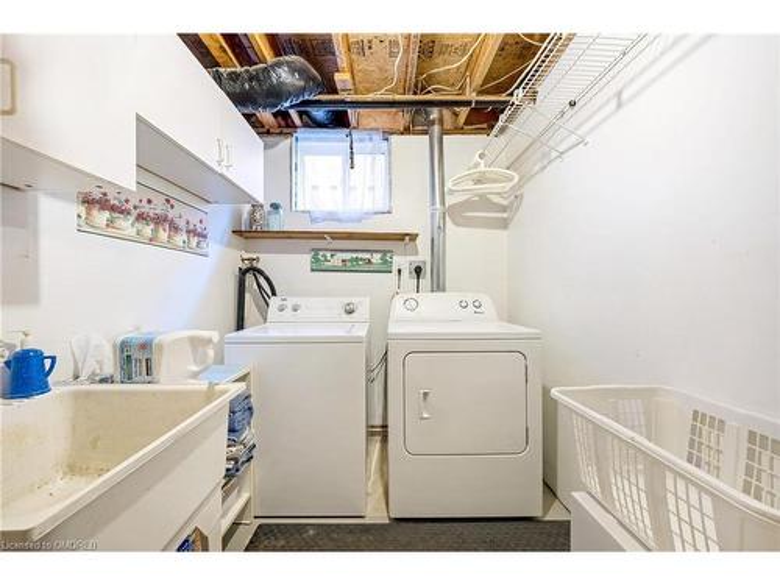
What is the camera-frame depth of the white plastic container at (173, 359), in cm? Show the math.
Edges: (113, 360), (215, 354)
Physical size parallel to the image plane ≈ 36.3 cm
Size in pixels = √((215 − 113)² + (360 − 354)²) = 102 px
Focal length ≈ 340 px
Depth = focal length × physical size / size in pixels = 340 × 36.3 / 102 = 121.0 cm
